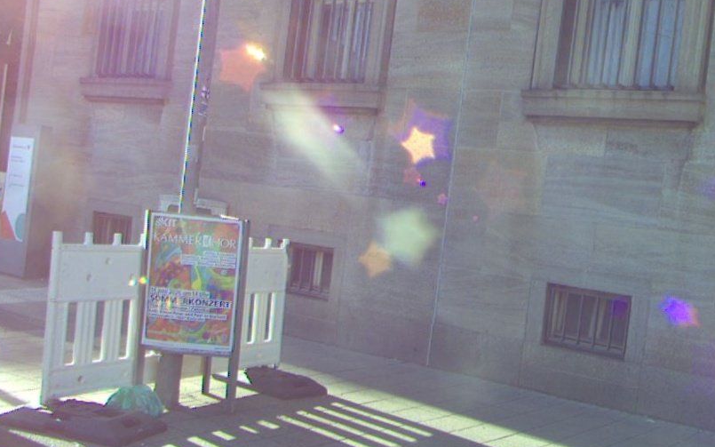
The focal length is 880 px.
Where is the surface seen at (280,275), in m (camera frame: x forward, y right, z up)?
(7.25, -0.59, -0.41)

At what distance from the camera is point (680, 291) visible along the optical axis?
6.77m

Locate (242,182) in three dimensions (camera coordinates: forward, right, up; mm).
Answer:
(10232, -1247, 434)

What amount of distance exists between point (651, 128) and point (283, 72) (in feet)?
14.2

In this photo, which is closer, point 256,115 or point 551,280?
point 551,280

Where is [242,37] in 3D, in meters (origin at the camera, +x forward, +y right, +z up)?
(10.41, -1.26, 2.03)

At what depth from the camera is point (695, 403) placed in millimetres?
6620

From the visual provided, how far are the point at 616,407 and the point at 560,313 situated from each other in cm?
106

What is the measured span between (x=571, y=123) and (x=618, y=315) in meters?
1.67

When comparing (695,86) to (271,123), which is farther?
(271,123)

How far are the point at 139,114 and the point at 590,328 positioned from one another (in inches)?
258

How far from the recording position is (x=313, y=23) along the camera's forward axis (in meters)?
9.95

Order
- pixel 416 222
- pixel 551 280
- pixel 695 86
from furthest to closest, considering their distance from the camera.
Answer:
1. pixel 416 222
2. pixel 551 280
3. pixel 695 86

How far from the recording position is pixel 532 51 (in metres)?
7.84

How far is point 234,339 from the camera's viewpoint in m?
6.00

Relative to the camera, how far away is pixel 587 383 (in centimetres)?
725

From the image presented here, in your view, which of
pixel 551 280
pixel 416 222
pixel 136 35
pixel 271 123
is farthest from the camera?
pixel 136 35

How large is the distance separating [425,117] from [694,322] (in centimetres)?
330

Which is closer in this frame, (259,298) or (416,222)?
(259,298)

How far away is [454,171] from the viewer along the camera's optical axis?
8362 millimetres

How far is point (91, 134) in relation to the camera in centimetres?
1213

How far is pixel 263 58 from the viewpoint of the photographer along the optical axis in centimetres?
1017

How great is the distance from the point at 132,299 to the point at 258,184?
4111 mm
